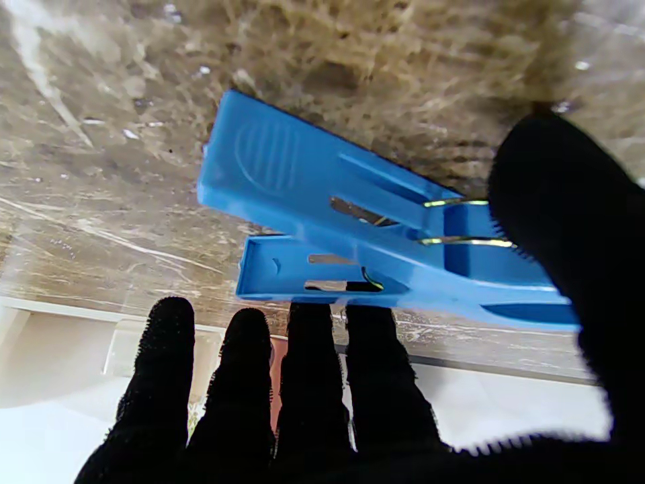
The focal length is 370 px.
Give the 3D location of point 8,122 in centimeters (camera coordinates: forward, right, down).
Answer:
(10.6, -9.4, -3.6)

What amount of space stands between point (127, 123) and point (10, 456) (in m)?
0.608

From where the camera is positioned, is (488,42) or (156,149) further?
(156,149)

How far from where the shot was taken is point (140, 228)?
171mm

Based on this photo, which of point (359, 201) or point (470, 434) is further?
point (470, 434)

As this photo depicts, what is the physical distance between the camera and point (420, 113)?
0.085 m

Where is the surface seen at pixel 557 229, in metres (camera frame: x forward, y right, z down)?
(0.064, 0.041, -0.002)

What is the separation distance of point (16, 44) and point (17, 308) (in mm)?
615

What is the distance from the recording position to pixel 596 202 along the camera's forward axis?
61 millimetres

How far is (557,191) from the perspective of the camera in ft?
0.221

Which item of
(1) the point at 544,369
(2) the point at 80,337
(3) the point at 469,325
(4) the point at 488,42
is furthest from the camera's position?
(2) the point at 80,337

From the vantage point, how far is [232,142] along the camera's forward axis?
7.9cm

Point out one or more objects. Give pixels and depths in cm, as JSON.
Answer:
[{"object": "clip", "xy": [366, 228], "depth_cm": 9.4}]

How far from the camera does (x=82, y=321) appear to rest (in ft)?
1.772

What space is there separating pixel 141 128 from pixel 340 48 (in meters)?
0.063

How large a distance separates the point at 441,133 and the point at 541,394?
60.8cm

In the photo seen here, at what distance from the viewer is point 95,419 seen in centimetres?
49.3

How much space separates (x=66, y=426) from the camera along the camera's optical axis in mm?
488
